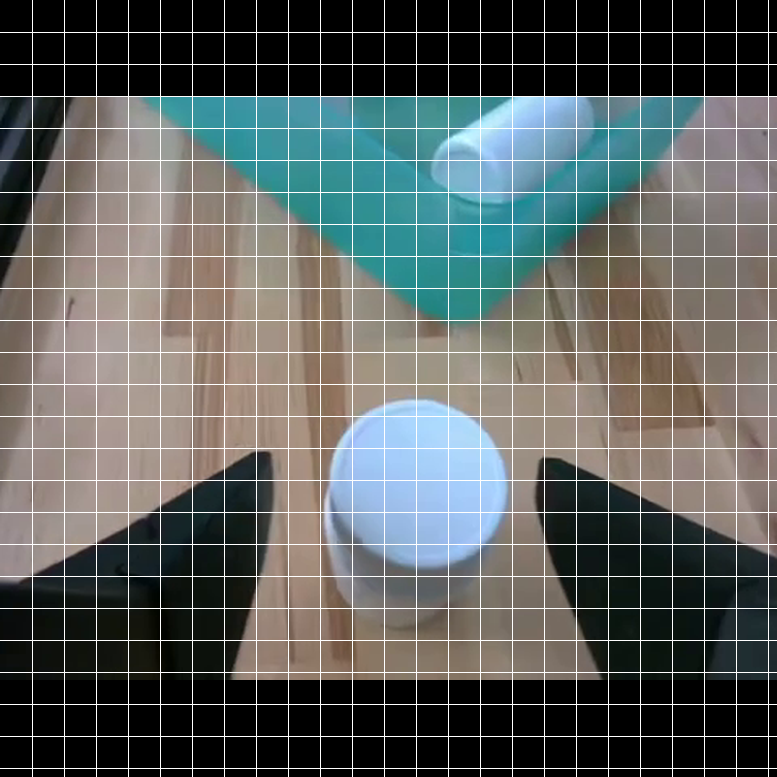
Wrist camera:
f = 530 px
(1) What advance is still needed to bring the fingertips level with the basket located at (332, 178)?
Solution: around 4.4 inches
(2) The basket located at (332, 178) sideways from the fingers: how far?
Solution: 0.9 inches left
